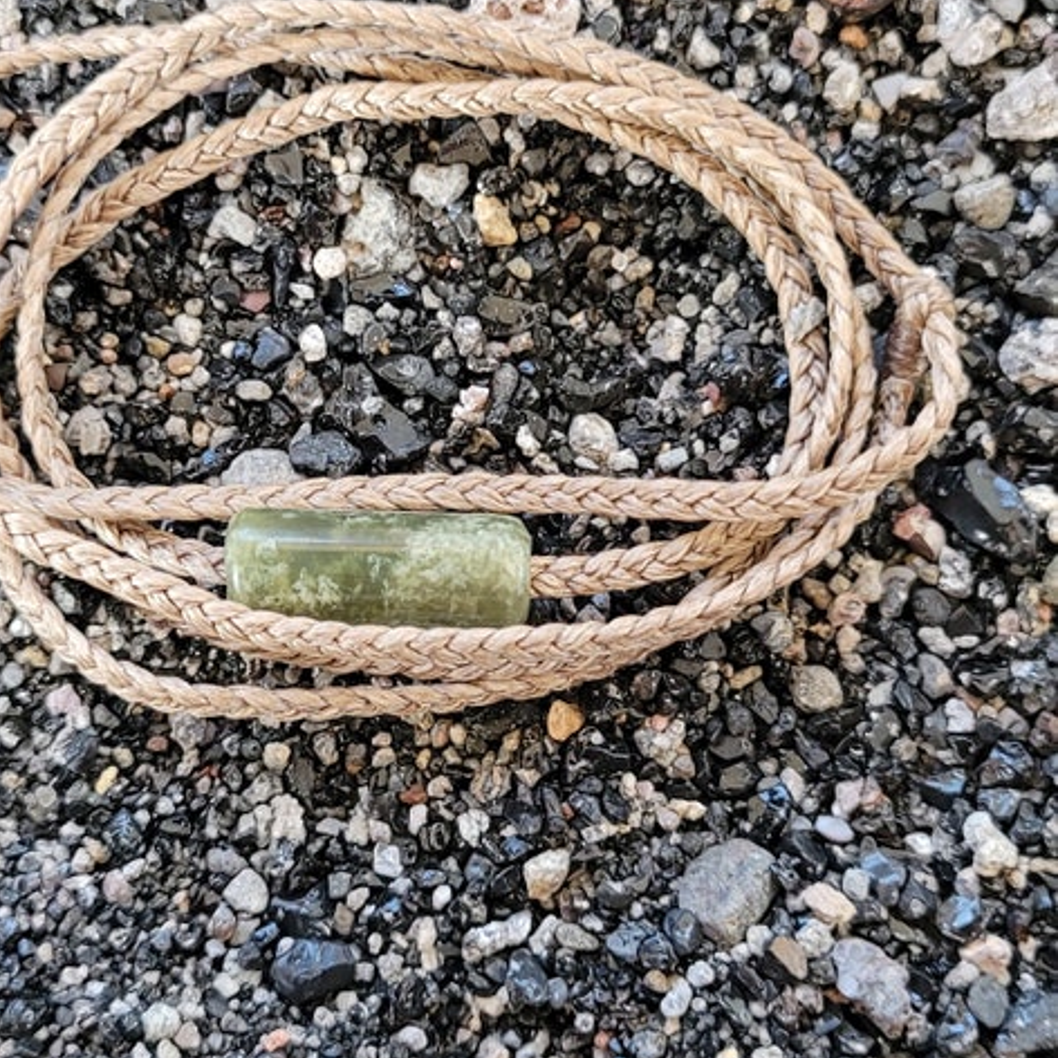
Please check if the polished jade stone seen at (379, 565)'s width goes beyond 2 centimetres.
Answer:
no
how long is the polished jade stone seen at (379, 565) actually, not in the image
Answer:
2.5 centimetres
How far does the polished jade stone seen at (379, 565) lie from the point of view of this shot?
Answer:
17.9 centimetres
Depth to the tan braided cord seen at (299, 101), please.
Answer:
19.2 centimetres
